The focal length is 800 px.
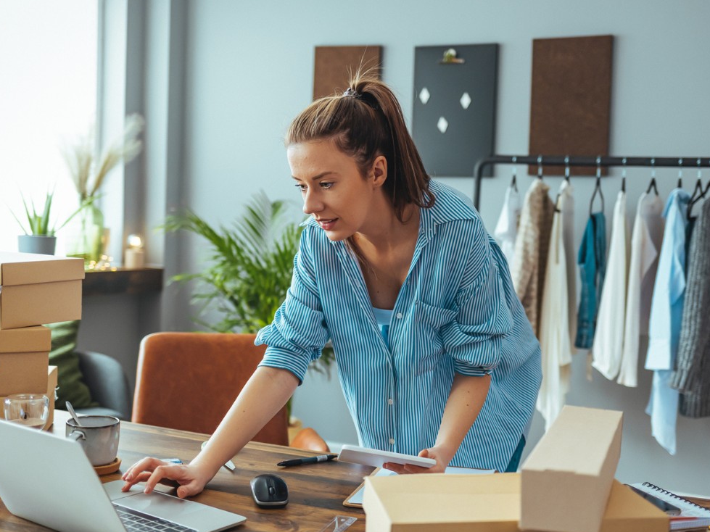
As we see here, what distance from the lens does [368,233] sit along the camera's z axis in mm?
1657

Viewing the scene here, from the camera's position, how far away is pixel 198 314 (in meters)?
4.29

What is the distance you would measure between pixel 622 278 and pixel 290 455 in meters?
1.95

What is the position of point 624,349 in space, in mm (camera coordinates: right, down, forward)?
(1070, 332, 3153)

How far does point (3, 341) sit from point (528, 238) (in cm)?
223

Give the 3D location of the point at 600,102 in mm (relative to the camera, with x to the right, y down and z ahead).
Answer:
(1079, -720, 3512)

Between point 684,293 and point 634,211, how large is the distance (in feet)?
1.86

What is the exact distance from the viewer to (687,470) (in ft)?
11.4

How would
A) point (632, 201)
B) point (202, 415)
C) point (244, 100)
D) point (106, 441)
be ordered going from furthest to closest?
point (244, 100), point (632, 201), point (202, 415), point (106, 441)

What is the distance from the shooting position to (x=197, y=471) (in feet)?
4.42

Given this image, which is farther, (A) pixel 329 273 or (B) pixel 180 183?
(B) pixel 180 183

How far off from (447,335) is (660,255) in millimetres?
1793

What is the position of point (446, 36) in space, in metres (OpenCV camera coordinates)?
(0.43, -1.09, 3.78)

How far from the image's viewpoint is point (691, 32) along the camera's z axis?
11.1 feet

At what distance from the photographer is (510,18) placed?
3.67 metres

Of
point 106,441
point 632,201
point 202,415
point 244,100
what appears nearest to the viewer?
point 106,441

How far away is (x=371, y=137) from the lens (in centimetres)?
153

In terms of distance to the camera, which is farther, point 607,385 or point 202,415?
point 607,385

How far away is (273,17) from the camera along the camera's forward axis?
162 inches

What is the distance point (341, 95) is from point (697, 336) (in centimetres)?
194

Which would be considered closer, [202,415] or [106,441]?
[106,441]

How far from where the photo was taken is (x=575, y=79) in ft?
11.6

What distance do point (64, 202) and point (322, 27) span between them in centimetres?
155
